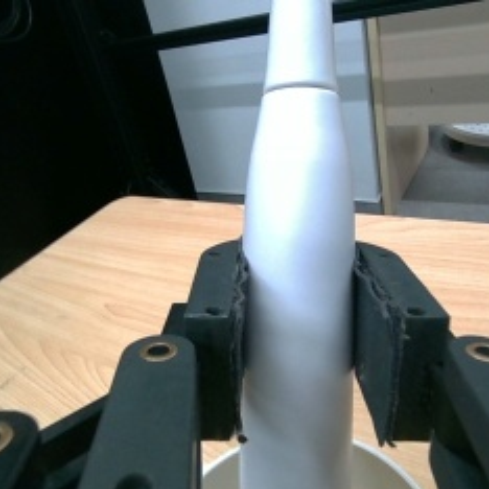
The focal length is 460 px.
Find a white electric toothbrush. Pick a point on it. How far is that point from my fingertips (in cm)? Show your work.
Where the fingertips would meet: at (294, 276), depth ≈ 11.2 cm
White electric toothbrush: at (299, 205), depth ≈ 8.7 cm
Ahead = object depth − fingertip depth = 8.7 − 11.2 = -2.5 cm
Right of the fingertips ≈ -0.1 cm
Down from the fingertips ≈ -1.5 cm
Total distance = √(ahead² + right² + down²) = √((-2.5)² + (-0.1)² + (-1.5)²) = 2.9 cm
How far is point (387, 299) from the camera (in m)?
0.078
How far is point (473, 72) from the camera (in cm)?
115.0
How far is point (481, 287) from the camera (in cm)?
31.6
